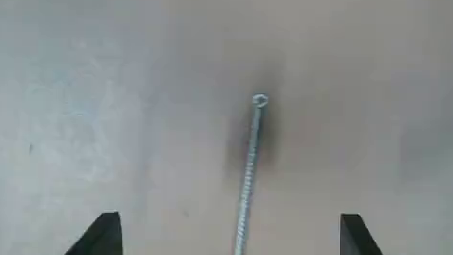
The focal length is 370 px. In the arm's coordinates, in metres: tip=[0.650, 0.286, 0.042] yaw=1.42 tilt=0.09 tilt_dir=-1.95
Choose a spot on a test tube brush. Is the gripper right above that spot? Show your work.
Test tube brush: at (245, 183)
Going straight down, the gripper lands at: (244, 185)
Error right in the picture ≈ 0.001 m
Error up in the picture ≈ 0.001 m
Picture right, in the arm's axes = (cos(yaw), sin(yaw)) = (cos(1.42), sin(1.42)) = (0.150, 0.989)
Picture up, in the arm's axes = (-sin(yaw), cos(yaw)) = (-0.989, 0.150)
Move = error right × picture right + error up × picture up = 0.001 × (0.150, 0.989) + 0.001 × (-0.989, 0.150) = (-0.001, 0.001) m
Target = tip + move = (0.650, 0.286) + (-0.001, 0.001) = (0.649, 0.287) m
Length of the move = √((-0.001)² + 0.001²) = 0.001 m
Lined up (within 0.02 m)? 0.001 < 0.02, so yes
